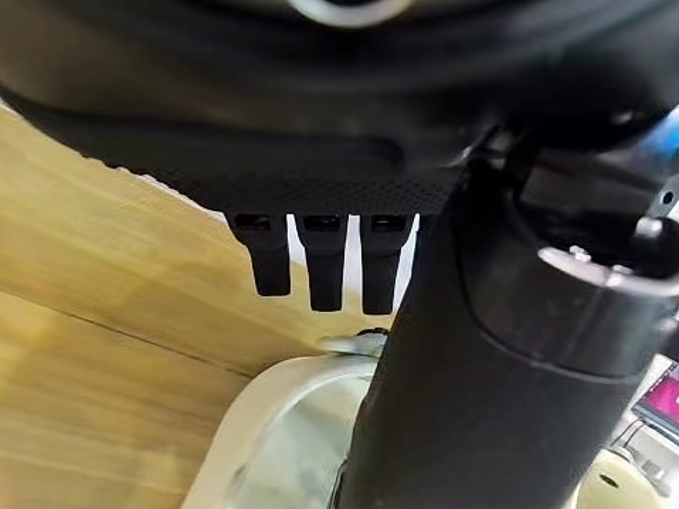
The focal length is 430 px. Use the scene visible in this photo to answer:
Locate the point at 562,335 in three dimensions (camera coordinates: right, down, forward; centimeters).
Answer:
(2.8, 1.0, 5.2)

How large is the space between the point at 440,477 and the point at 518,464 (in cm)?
1.2

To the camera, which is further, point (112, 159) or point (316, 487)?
point (316, 487)

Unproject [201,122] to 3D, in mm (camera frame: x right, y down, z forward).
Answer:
(-18, -17, 59)

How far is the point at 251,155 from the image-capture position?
0.208ft

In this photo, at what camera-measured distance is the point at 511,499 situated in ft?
0.212

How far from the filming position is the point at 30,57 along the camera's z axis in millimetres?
55

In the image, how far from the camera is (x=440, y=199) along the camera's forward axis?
0.254ft

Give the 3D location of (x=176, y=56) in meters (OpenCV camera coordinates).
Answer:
(-0.019, -0.023, 0.054)

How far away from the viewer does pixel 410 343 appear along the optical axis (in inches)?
2.51

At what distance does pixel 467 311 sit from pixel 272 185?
0.045 metres

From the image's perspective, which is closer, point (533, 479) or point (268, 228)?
point (533, 479)

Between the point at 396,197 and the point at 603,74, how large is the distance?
0.037m

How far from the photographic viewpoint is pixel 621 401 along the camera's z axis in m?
0.057

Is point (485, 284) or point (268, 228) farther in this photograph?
point (268, 228)

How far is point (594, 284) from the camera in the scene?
0.049m

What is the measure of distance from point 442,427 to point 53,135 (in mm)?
70

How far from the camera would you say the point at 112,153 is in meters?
0.065

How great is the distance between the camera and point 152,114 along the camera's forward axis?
5.9 cm

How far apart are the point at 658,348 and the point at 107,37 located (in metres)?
0.081

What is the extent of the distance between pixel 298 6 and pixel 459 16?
1.8 cm
